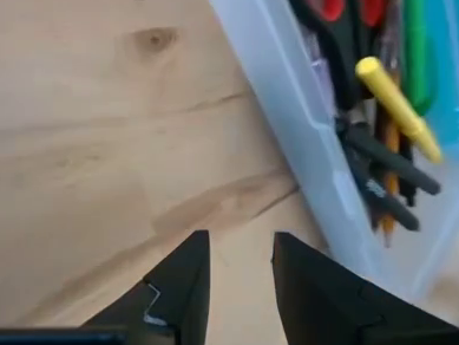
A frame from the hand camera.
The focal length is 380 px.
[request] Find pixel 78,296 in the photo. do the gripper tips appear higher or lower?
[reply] Higher.
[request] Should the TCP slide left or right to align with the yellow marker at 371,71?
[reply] Right.
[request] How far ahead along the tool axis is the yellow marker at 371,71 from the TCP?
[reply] 10.2 centimetres.
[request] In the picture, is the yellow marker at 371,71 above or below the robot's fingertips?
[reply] Above.
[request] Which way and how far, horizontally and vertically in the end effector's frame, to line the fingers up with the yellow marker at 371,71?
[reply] Right 7.2 centimetres, up 4.2 centimetres.
